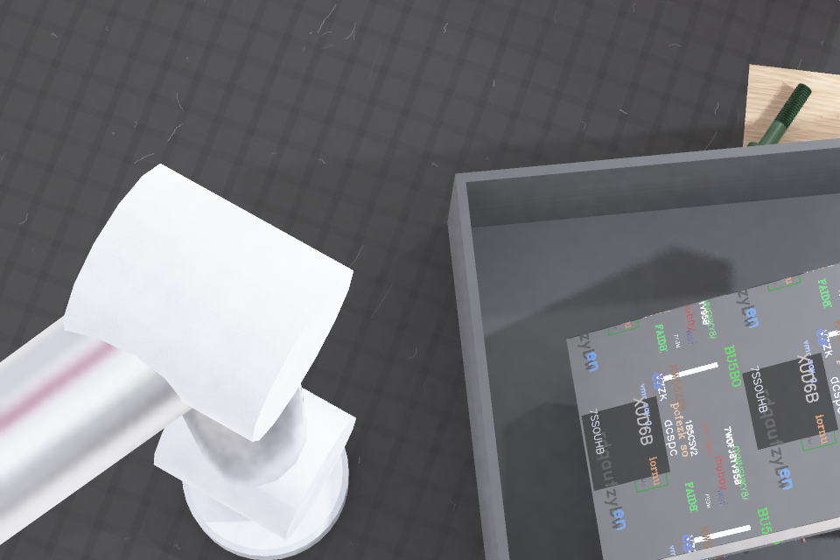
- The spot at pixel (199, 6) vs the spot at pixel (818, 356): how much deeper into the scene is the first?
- 0.20 meters
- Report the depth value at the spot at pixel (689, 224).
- 1.43 meters
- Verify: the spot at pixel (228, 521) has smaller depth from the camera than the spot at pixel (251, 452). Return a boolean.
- False
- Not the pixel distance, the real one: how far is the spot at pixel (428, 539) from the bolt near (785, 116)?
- 0.40 meters
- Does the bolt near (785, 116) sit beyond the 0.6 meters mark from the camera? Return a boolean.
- True
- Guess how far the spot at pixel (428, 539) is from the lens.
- 1.37 meters
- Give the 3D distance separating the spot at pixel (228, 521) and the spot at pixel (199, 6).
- 0.39 meters
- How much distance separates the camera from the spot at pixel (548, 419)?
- 1.39 meters
